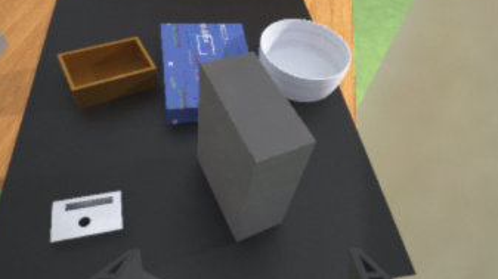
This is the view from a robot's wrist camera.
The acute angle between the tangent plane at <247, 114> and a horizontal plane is 0 deg.
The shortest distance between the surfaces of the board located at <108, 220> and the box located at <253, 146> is 9 cm.
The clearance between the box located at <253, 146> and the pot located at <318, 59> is 10 cm.
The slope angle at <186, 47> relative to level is 0 deg.
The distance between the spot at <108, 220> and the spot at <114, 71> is 23 cm.
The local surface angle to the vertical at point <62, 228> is 90 deg.
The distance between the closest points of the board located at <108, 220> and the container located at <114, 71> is 13 cm.
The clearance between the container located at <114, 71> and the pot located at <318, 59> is 14 cm.
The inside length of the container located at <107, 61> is 10 cm.
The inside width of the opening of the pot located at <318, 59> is 13 cm.
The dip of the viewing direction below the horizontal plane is 53 deg.
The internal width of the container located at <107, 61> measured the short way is 6 cm.
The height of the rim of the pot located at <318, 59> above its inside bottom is 5 cm.
